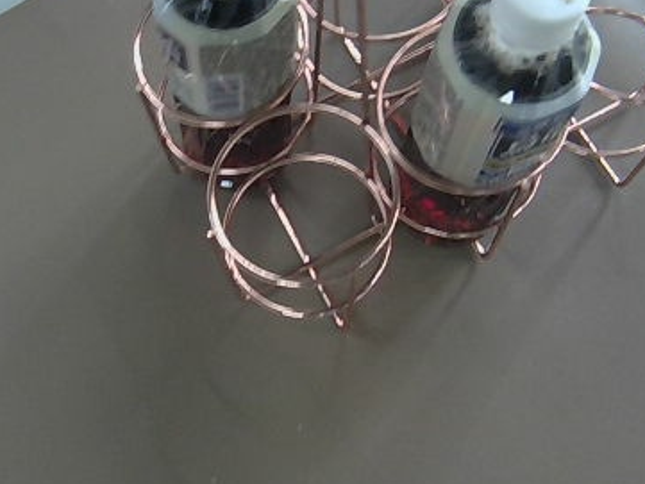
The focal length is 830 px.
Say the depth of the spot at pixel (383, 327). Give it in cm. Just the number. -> 47.5
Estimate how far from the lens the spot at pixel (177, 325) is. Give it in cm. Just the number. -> 47.6
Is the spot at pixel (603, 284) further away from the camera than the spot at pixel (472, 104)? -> Yes
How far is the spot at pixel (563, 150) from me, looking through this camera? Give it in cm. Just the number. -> 50.7
